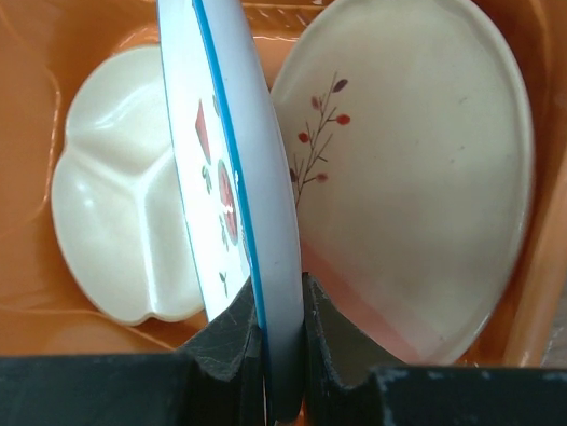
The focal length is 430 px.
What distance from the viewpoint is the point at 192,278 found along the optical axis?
315 mm

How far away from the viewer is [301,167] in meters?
0.271

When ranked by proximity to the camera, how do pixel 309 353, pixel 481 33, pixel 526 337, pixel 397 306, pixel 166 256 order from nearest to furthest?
pixel 309 353
pixel 526 337
pixel 481 33
pixel 397 306
pixel 166 256

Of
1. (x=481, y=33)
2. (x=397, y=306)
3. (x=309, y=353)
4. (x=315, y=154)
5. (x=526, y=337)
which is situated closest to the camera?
(x=309, y=353)

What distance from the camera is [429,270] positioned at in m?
0.183

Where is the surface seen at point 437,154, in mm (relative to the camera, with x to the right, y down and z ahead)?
(66, -25, 183)

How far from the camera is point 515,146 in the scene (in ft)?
0.494

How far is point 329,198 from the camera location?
24.6 cm

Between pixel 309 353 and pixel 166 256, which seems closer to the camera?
pixel 309 353

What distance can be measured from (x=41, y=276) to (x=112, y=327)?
80 mm

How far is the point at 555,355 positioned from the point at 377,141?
7.11 inches

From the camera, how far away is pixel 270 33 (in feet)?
1.019

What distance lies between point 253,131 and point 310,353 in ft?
0.157

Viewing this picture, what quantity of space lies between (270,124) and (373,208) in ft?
0.432

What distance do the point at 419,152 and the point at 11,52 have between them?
0.310 metres

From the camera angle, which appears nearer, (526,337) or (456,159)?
(526,337)

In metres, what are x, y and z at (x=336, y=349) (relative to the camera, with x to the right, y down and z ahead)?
(0.010, 0.026, 0.080)

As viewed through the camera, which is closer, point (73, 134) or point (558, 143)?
point (558, 143)

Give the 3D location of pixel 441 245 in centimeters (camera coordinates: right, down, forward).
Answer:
(6.7, 1.4, 17.9)

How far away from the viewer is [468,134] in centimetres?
16.9

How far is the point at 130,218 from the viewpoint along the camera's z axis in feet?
1.134

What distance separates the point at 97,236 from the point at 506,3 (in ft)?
1.111

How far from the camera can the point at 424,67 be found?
0.190 metres
